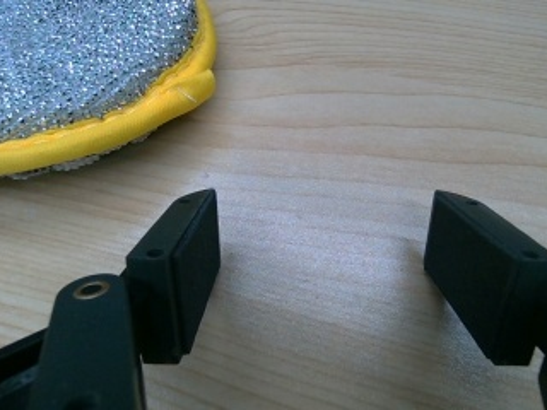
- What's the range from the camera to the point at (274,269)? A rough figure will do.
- The distance from the camera to the point at (274,269) is 108mm.
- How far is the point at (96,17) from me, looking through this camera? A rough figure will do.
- The distance from the camera to the point at (96,17) is 121mm.
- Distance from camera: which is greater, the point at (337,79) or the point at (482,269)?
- Of the point at (337,79) and the point at (482,269), the more remote from the camera is the point at (337,79).
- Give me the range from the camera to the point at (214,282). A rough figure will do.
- The point at (214,282) appears at a camera distance of 107mm.
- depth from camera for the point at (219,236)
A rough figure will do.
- The depth at the point at (219,236) is 114mm.
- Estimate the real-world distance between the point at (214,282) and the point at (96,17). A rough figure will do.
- The Euclidean distance from the point at (214,282) to the point at (96,17) measures 92mm.
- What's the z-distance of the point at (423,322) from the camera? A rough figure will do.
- From where the picture was taken, the point at (423,322) is about 99mm away.
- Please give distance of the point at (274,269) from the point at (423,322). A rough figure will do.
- The estimated distance from the point at (423,322) to the point at (274,269) is 44mm.
